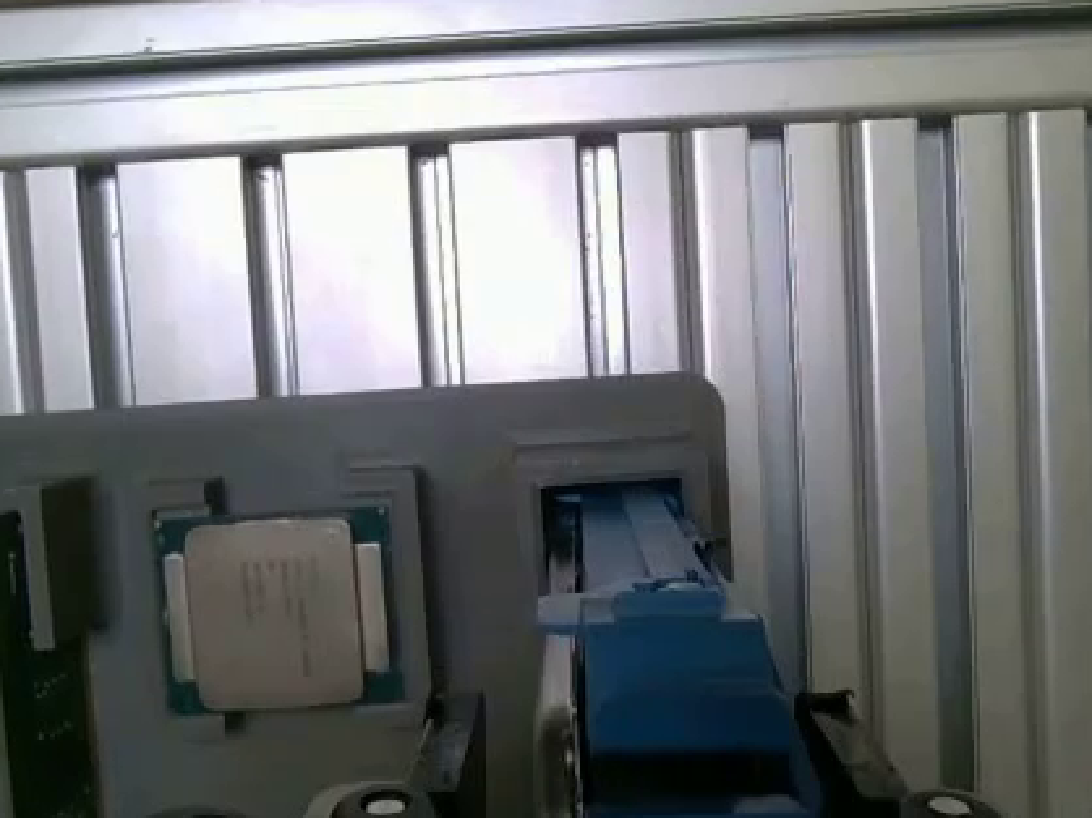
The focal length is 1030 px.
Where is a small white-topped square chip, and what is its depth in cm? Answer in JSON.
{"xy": [273, 581], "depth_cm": 22.3}
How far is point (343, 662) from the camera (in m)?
0.23
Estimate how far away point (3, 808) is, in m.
0.21
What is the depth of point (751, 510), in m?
0.24
